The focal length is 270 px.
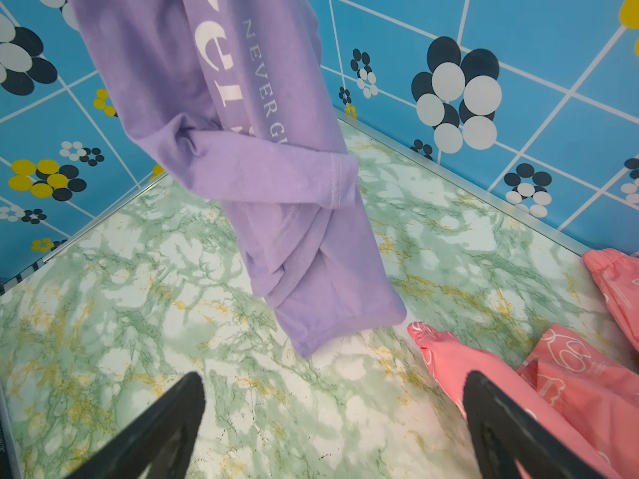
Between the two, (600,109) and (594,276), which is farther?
(594,276)

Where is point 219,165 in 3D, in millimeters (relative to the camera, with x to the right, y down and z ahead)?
(-77, -54, 209)

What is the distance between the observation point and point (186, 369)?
0.389 meters

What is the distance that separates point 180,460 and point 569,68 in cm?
46.8

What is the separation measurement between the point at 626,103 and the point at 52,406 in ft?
2.627

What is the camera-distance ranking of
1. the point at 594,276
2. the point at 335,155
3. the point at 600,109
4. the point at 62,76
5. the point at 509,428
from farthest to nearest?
the point at 62,76 > the point at 594,276 > the point at 600,109 > the point at 335,155 > the point at 509,428

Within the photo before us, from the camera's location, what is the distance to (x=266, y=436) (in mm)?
337

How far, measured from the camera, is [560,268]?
0.370 m

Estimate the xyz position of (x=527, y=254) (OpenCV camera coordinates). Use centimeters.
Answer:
(31.3, 2.0, 38.8)

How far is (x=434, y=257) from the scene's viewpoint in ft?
1.340

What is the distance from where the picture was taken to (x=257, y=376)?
0.370 metres

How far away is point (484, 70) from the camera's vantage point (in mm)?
360

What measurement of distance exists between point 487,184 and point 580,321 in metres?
0.238

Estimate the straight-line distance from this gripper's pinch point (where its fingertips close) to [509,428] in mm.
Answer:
53

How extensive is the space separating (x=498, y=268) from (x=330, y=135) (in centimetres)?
32.9

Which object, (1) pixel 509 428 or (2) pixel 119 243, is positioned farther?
(2) pixel 119 243

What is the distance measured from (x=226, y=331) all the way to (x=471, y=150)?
1.600 feet

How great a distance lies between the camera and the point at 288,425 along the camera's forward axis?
338mm

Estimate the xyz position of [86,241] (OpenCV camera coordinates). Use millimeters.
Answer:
(-439, 2, 528)

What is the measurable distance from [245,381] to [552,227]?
51.9 cm

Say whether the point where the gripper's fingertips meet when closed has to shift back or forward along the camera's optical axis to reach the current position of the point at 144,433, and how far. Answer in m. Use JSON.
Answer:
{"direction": "back", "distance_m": 0.027}

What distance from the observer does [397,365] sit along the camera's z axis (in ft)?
1.145

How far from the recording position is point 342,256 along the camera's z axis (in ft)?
0.858

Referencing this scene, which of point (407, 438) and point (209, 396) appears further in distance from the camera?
point (209, 396)

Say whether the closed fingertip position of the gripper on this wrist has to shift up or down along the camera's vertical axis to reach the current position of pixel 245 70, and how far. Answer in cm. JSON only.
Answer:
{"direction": "up", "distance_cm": 15.8}

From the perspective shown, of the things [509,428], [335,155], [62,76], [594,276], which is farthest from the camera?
[62,76]

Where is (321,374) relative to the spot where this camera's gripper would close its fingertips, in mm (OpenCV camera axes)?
(1, 119, 263)
